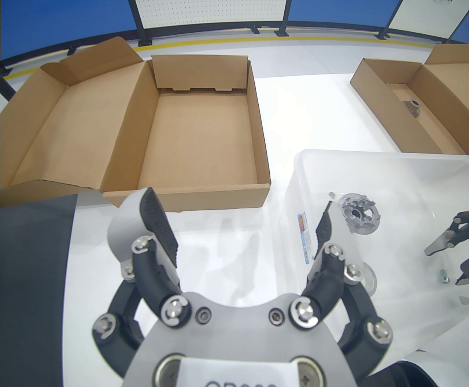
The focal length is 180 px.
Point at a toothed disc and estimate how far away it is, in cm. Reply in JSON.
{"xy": [359, 218], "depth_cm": 22.8}
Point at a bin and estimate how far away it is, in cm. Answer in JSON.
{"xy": [403, 172], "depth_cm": 26.9}
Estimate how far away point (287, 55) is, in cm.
137.2
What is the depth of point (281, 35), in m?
1.521
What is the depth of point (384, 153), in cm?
23.0
